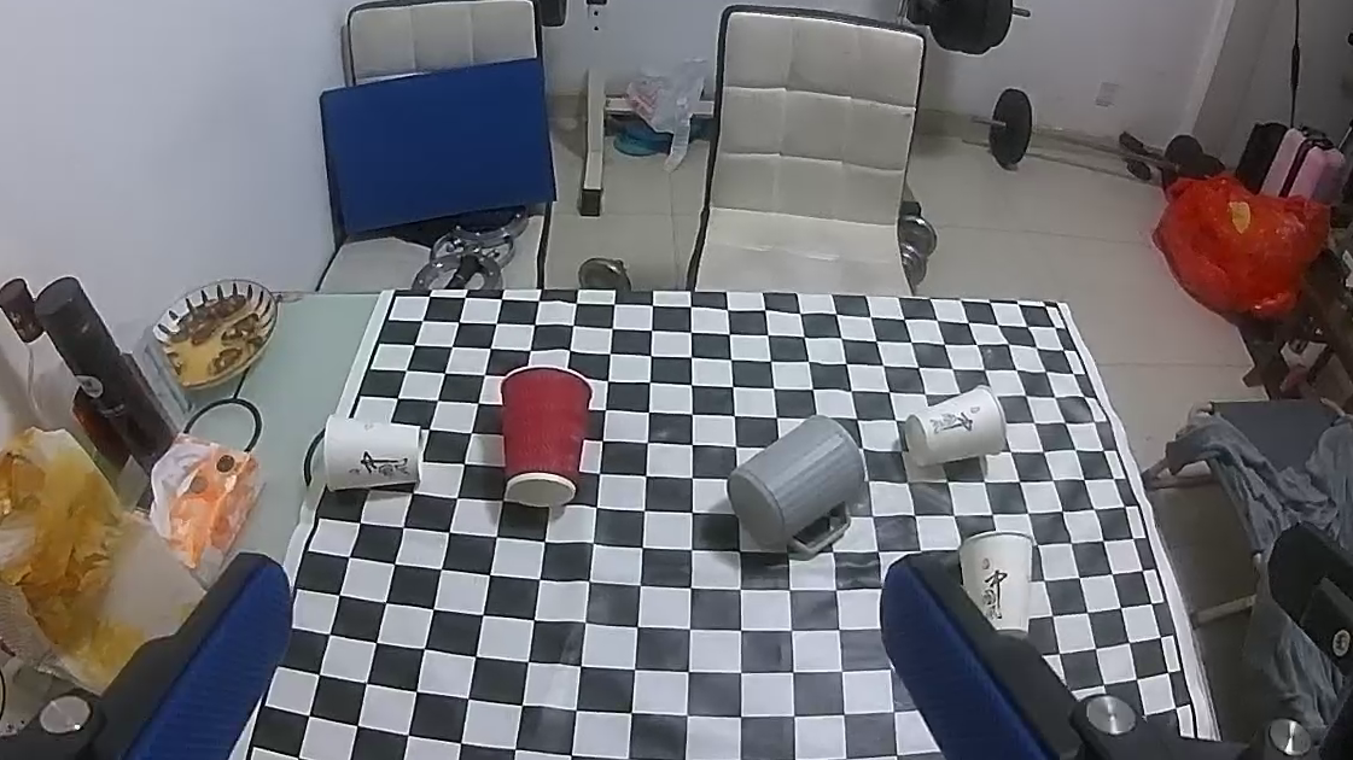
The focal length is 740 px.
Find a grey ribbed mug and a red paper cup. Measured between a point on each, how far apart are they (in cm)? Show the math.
Grey ribbed mug: at (795, 487), depth ≈ 60.7 cm
Red paper cup: at (544, 437), depth ≈ 66.6 cm
Difference across the image ≈ 21.9 cm
Depth difference = 66.6 - 60.7 = 5.9 cm
Distance = √(difference across the image² + depth difference²) = √(21.9² + 5.9²) = 22.7 cm
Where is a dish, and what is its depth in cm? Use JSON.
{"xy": [216, 333], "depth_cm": 84.7}
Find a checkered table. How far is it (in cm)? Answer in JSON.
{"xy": [639, 732], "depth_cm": 53.6}
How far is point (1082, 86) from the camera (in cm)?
235.7
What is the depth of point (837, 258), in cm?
140.6
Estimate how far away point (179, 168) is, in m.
0.889
